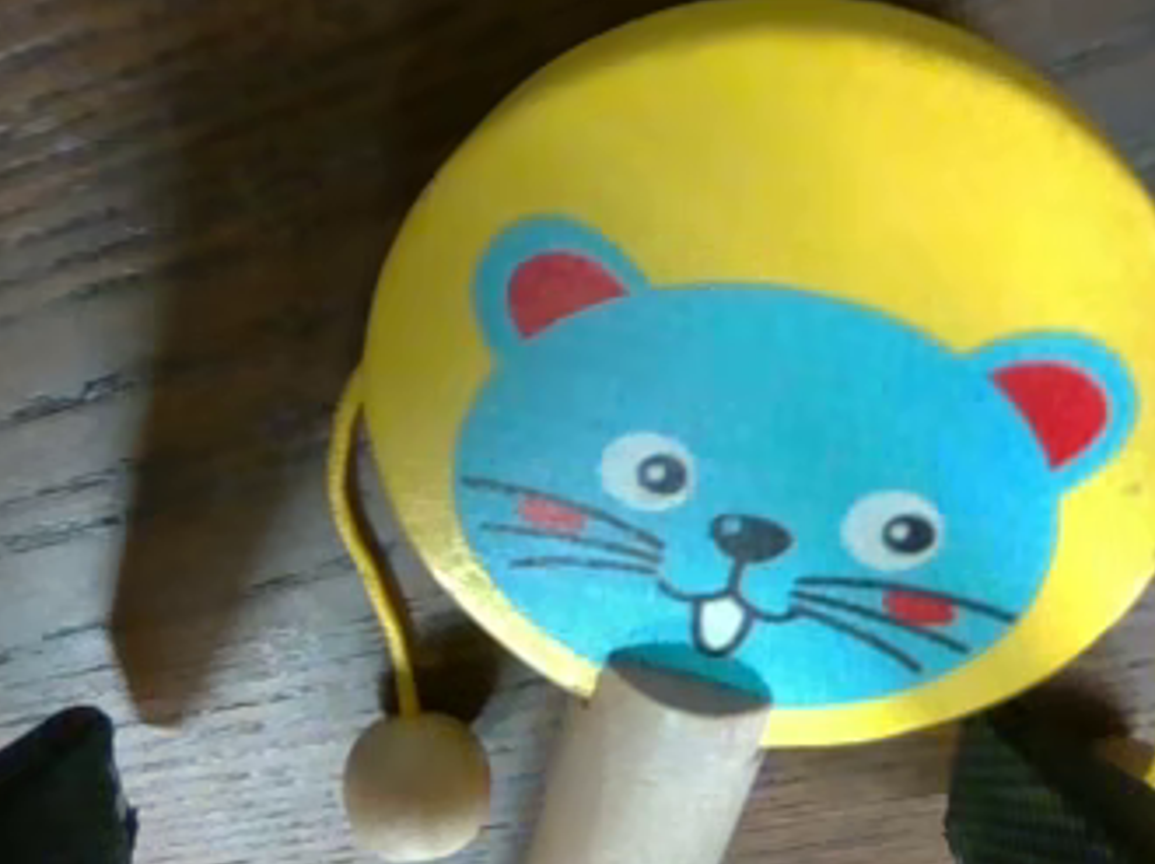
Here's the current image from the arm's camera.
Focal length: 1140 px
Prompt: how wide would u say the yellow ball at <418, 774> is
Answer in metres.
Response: 0.012 m

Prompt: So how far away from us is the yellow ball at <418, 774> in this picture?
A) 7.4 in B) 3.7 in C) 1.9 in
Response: B) 3.7 in

